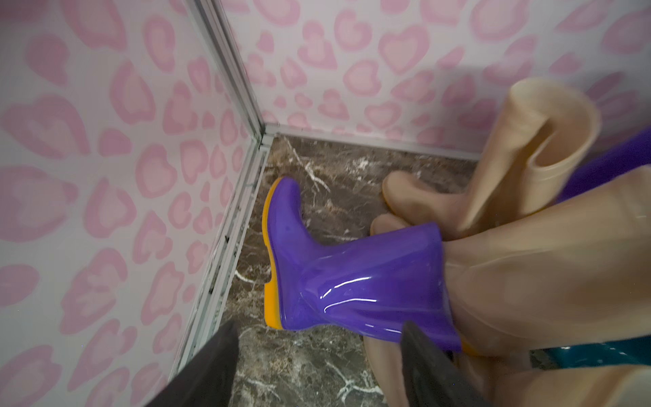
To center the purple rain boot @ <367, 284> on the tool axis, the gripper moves 7.1 centimetres right and 15.6 centimetres down.
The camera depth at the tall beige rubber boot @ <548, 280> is 24.1 centimetres.
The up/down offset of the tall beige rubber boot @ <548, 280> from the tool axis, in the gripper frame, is 9.0 centimetres down.
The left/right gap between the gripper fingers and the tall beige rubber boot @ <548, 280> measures 24.5 centimetres right.
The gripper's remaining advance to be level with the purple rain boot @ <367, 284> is 17.8 centimetres.
